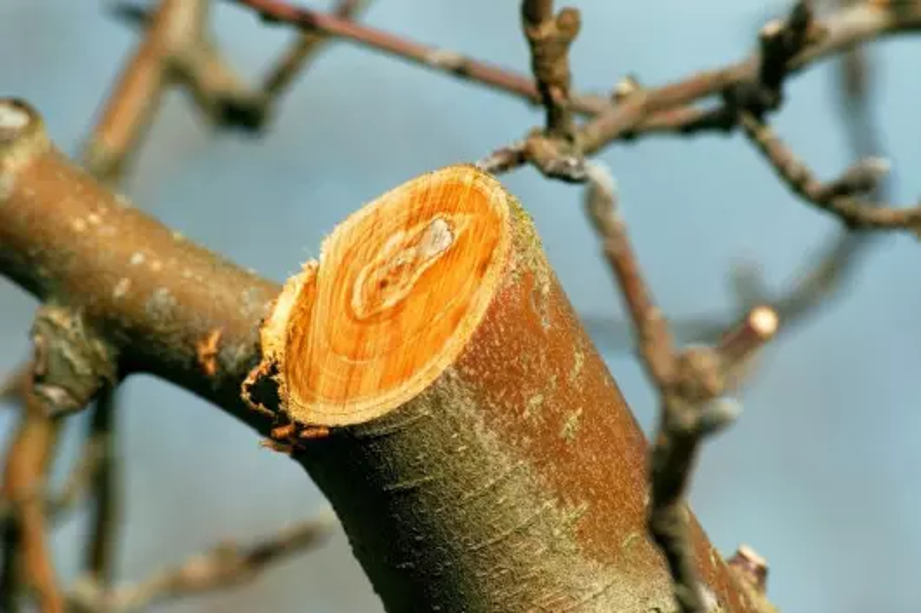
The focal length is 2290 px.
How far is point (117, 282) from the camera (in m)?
0.609
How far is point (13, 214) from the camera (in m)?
0.617
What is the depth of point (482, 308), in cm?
49.9
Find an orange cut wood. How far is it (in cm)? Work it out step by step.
Pixel: (390, 297)
Edges: (287, 412), (494, 179)
Apparent size = √((494 - 287)² + (412 - 179)²) = 312 px
Real size ≈ 7.0 cm
Depth = focal length · real size / apparent size = 2290 · 7.0 / 312 = 51.4 cm
